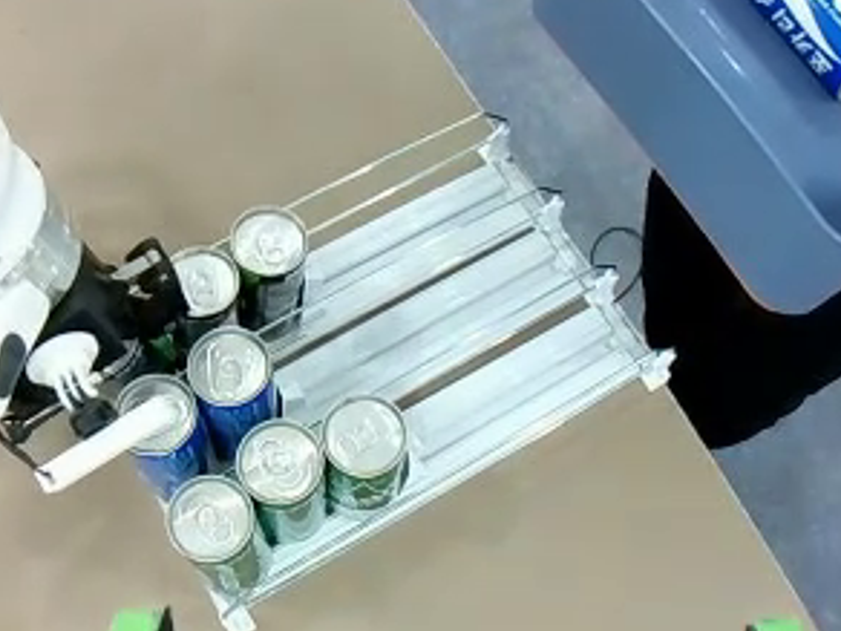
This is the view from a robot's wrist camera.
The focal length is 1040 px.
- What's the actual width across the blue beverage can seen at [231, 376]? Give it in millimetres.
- 47 mm
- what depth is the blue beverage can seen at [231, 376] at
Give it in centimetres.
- 61.6 cm
